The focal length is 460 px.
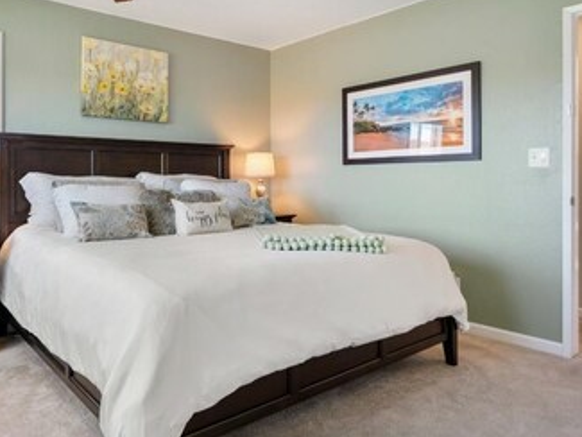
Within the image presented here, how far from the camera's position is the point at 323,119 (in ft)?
15.2

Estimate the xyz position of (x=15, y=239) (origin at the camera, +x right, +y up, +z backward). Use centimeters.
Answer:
(-190, -15, -286)

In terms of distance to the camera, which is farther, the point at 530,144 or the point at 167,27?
the point at 167,27

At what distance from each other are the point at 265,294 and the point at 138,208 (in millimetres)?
1482

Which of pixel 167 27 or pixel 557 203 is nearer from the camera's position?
pixel 557 203

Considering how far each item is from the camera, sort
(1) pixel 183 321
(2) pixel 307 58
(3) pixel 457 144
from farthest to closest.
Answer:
1. (2) pixel 307 58
2. (3) pixel 457 144
3. (1) pixel 183 321

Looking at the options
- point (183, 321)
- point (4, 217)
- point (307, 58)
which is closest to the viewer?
point (183, 321)

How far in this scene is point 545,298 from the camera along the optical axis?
3.45 m

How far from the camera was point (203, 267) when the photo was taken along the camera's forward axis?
1.99 m

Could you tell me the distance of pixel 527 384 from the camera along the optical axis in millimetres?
2889

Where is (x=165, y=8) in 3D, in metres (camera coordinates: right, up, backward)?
(-1.08, 1.79, -3.63)

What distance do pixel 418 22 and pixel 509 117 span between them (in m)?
1.09

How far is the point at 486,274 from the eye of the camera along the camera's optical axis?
3714 millimetres

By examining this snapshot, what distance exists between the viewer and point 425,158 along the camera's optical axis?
3951 mm

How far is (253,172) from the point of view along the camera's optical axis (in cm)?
464

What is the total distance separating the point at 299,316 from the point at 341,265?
15.4 inches

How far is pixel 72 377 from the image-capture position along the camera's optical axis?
82.6 inches

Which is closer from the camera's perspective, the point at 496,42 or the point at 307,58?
the point at 496,42

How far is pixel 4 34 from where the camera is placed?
3.09 metres

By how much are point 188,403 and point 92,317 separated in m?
0.56

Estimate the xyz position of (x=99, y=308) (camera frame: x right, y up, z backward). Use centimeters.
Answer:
(-79, -37, -177)

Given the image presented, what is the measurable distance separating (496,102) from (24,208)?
141 inches

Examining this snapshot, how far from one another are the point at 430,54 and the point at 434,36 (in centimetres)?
14
